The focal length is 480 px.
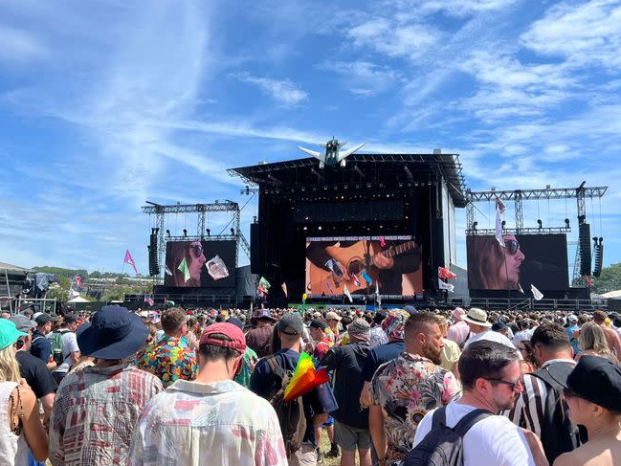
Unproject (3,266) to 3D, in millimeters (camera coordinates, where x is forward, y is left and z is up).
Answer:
(12059, 7814, -853)

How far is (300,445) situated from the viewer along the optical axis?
3.53 meters

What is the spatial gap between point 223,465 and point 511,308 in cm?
2986

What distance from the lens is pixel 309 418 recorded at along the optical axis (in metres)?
3.61

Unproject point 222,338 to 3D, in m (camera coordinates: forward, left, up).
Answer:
(2.07, 0.38, -0.45)

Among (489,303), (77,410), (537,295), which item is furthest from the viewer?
(489,303)

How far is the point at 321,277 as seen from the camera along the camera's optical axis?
109ft

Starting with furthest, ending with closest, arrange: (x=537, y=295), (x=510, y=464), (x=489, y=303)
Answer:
(x=489, y=303), (x=537, y=295), (x=510, y=464)

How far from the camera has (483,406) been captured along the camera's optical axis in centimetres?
197

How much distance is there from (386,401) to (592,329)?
2.65 metres

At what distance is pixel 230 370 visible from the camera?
2.06 metres

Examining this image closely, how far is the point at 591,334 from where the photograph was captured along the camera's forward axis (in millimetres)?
4583

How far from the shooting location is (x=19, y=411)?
241 cm

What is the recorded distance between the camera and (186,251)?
121 feet

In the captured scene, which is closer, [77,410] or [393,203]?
[77,410]

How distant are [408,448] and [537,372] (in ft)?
2.88

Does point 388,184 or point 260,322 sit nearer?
point 260,322

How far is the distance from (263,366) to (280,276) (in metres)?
31.0

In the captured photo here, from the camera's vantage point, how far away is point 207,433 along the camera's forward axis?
186 centimetres

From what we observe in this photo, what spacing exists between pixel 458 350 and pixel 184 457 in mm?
4132

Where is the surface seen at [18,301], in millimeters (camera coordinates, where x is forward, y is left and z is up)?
(12295, 7570, -1788)

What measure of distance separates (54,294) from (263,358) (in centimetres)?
5534

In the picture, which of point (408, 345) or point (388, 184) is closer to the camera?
point (408, 345)
